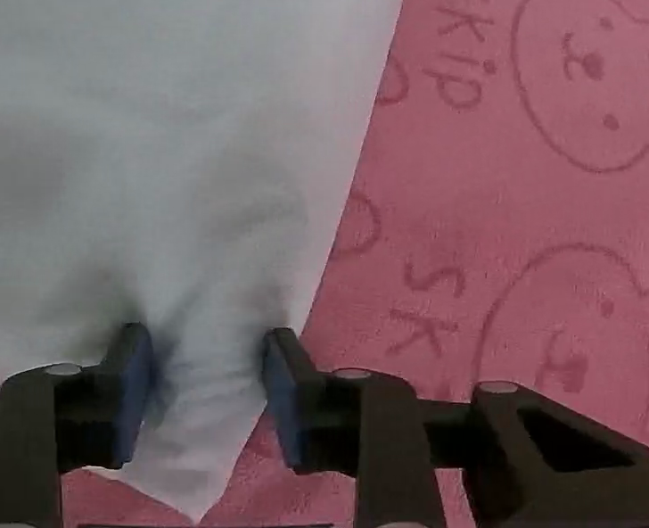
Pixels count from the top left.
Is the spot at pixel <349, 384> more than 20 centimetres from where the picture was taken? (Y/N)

N

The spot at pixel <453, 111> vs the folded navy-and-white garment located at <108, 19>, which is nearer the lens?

The folded navy-and-white garment located at <108, 19>

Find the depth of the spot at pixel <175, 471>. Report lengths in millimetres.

132 millimetres

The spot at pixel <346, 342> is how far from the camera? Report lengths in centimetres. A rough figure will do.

16 centimetres

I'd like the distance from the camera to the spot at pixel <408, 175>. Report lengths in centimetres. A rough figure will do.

18 centimetres

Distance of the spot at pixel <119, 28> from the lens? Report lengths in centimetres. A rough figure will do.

15 centimetres

